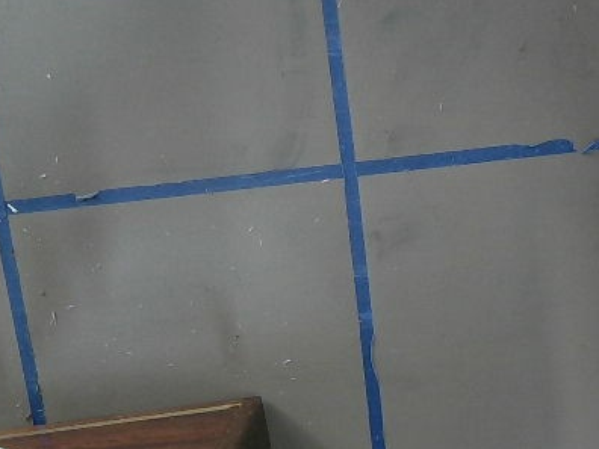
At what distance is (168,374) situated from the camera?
0.512 m

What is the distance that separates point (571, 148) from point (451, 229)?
0.097 meters

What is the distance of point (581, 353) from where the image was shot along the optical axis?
0.479 m

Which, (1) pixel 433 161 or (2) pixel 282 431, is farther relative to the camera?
(2) pixel 282 431

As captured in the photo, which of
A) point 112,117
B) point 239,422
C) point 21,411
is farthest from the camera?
point 21,411

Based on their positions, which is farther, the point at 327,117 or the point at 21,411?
the point at 21,411

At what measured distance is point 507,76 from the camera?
463 mm

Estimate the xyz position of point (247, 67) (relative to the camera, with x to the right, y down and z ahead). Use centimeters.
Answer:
(-3.4, -10.5, 48.1)

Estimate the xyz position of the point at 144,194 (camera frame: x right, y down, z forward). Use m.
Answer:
(-0.106, -0.020, 0.498)

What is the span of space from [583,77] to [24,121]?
14.83 inches

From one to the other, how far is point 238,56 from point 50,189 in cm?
15.9

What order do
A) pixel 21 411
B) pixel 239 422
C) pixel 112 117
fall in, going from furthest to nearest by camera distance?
1. pixel 21 411
2. pixel 112 117
3. pixel 239 422

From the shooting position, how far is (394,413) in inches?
19.61

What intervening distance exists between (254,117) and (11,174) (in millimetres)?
172

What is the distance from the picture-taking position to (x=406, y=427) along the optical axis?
1.635ft

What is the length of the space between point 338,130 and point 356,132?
1.2 cm

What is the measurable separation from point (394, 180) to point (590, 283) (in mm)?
156

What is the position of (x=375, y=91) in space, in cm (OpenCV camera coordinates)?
(5.1, -8.9, 47.4)

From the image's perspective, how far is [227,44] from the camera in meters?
0.481

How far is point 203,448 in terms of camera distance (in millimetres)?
429

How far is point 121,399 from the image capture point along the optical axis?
1.699 feet

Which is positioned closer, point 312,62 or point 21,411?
point 312,62

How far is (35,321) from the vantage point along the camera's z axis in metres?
0.517
